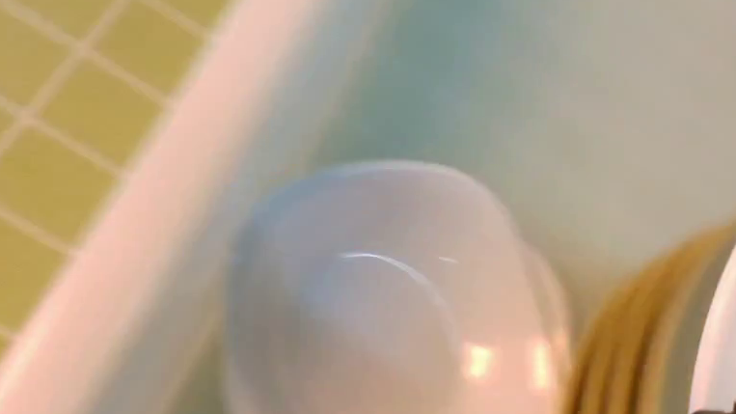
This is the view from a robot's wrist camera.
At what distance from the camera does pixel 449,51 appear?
43.9 cm
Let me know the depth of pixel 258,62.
25.7 cm
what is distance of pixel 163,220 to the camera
22.6 cm
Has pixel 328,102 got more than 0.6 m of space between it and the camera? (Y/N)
N
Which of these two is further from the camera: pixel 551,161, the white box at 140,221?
pixel 551,161
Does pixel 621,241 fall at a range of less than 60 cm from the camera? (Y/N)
Y
